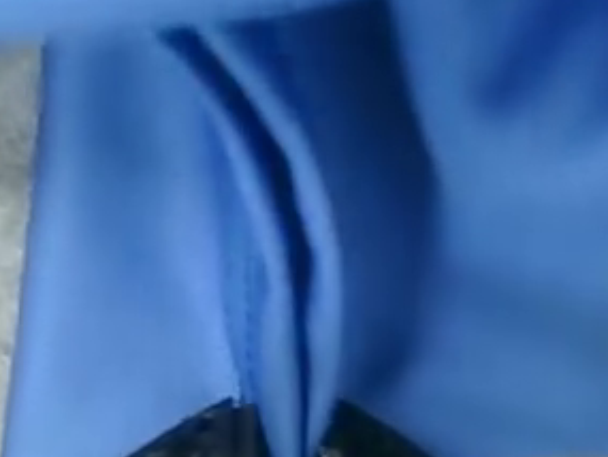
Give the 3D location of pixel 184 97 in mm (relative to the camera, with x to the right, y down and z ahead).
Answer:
(-14, -16, 117)

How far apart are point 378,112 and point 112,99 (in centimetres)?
3.2

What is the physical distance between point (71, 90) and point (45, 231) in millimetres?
18

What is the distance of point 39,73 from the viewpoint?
122 millimetres

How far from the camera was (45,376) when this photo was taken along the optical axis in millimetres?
128

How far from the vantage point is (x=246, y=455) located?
0.383 ft

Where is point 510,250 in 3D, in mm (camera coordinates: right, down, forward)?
(24, 3, 114)

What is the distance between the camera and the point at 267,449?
0.12 meters

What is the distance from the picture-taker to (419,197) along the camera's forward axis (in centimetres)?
11.5

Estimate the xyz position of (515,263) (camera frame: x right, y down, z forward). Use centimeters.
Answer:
(2.5, 0.4, 11.4)

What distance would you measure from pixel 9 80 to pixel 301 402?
0.05m

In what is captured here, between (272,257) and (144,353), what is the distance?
0.082 feet

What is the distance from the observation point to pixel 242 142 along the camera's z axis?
0.364 feet

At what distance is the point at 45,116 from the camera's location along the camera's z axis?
4.75 inches

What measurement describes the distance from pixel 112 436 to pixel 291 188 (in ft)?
0.14

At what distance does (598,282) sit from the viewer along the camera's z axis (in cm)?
11.3

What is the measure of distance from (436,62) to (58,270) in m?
0.05

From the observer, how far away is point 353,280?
0.12 metres
